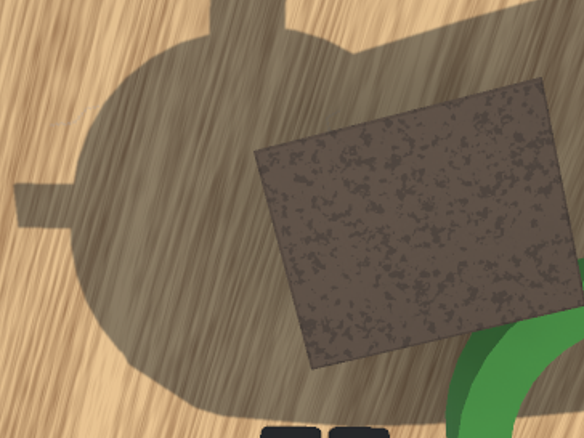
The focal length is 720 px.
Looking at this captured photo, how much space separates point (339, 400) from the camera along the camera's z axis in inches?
9.05

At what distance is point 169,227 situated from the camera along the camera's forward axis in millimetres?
227

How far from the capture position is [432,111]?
0.164 m

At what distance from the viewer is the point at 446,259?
16.7cm

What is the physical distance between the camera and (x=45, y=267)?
231mm

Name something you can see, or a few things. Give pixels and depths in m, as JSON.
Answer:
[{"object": "box", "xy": [424, 225], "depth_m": 0.167}]

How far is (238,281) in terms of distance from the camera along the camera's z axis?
22.7 centimetres

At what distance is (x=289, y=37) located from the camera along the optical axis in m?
0.218
